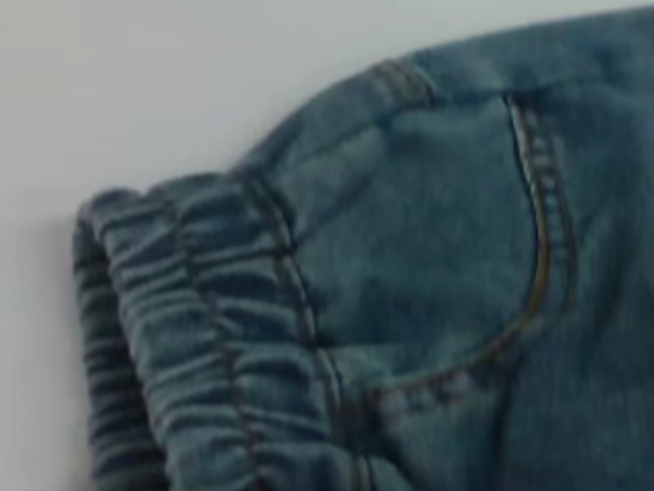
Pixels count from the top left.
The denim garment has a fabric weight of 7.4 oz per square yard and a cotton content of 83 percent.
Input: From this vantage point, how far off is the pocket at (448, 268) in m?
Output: 0.308
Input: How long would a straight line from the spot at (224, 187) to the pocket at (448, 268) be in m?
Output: 0.058
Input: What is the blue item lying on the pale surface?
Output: A denim garment
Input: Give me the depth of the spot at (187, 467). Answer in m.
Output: 0.255
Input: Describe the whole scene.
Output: Part of a blue denim garment lies on a plain, pale surface. Its gathered elastic band is at the lower left, and a pocket with visible stitching is beside it. The picture is somewhat blurry.
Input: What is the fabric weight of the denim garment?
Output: The fabric weight of the denim garment is 7.4 oz per square yard.
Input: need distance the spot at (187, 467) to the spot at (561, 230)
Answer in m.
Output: 0.120
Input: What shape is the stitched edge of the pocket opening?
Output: A curve
